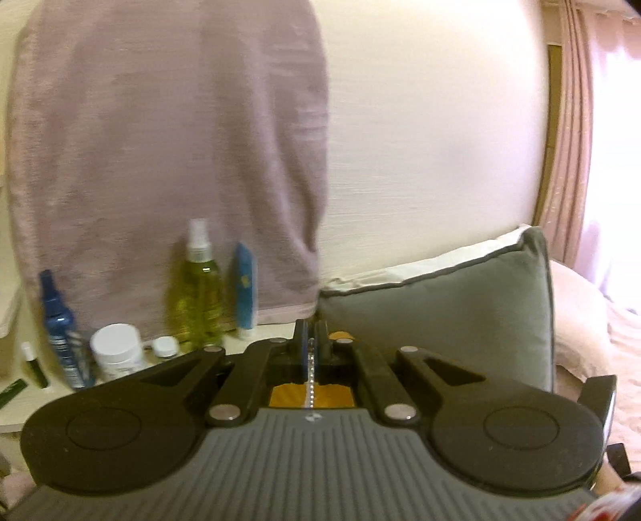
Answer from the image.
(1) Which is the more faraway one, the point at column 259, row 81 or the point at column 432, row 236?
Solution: the point at column 432, row 236
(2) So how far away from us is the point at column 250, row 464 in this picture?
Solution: 44 millimetres
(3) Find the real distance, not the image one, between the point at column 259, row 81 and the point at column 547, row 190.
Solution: 1730 millimetres
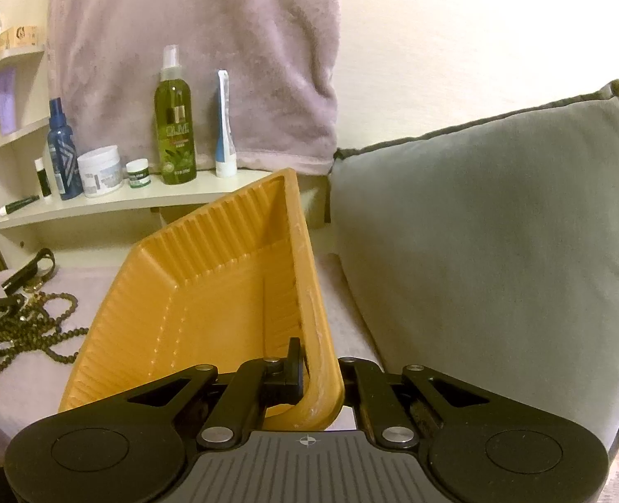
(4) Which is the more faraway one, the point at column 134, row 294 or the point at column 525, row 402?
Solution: the point at column 134, row 294
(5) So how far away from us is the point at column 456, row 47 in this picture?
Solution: 354 millimetres
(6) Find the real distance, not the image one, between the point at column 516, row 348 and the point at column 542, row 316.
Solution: 27 millimetres
